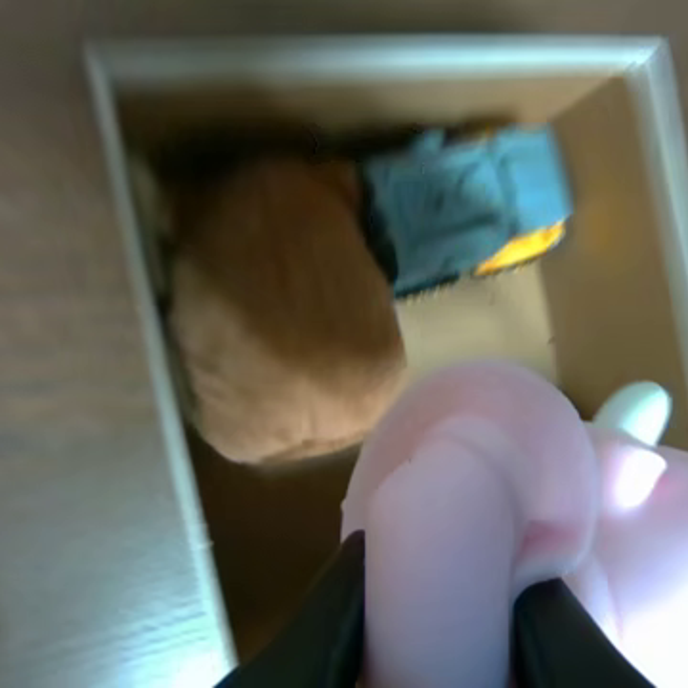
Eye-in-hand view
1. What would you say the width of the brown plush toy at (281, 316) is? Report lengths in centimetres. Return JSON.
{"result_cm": 6.9}
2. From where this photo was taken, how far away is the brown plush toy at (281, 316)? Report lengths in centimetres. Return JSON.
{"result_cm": 19.3}
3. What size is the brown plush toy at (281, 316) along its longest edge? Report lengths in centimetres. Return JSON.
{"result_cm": 10.0}
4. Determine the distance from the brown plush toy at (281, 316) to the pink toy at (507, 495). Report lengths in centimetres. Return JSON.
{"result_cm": 13.2}
